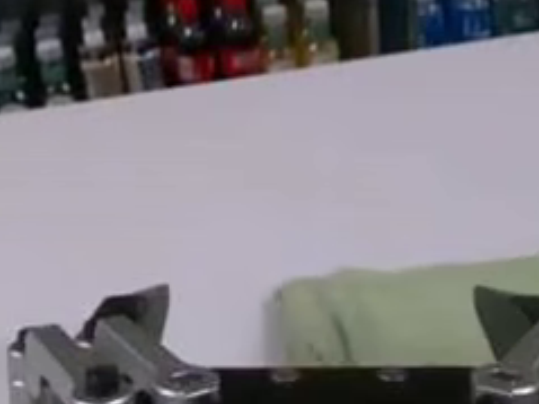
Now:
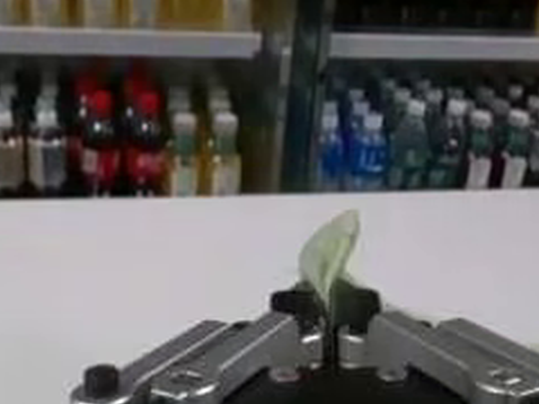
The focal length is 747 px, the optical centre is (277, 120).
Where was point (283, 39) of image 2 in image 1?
out of view
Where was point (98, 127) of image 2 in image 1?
[188, 32]
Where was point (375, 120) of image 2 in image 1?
out of view
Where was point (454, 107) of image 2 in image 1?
out of view
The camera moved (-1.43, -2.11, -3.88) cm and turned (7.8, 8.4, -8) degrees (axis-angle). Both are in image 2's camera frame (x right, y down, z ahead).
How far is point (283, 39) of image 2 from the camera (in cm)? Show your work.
Same point in image 1: out of view, so can't triangulate
Depth ≈ 114.1 cm
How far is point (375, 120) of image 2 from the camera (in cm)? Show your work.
Same point in image 1: out of view, so can't triangulate
Depth ≈ 132.8 cm
